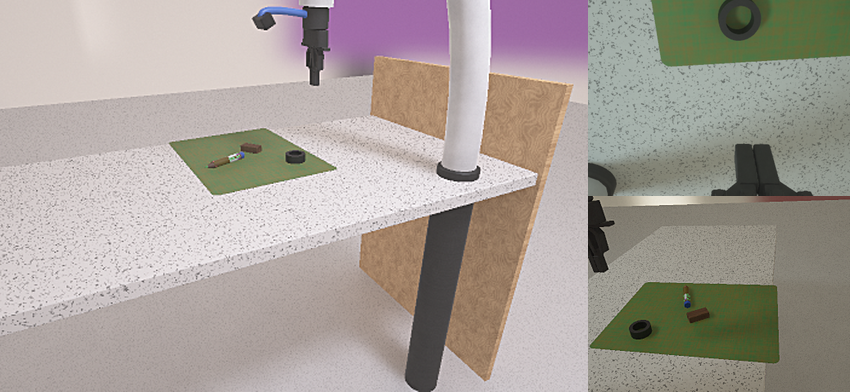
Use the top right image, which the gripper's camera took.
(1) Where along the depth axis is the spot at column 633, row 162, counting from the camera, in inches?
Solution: Its depth is about 16.4 inches.
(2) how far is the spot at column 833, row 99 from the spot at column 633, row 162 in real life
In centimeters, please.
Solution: It comes to 32.8 centimeters.
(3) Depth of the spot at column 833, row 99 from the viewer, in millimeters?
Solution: 373 millimeters, roughly.
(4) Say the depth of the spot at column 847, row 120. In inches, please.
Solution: 15.6 inches from the camera.
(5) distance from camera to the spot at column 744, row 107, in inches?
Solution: Roughly 14.6 inches from the viewpoint.
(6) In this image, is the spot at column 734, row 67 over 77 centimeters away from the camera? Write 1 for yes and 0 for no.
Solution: 0
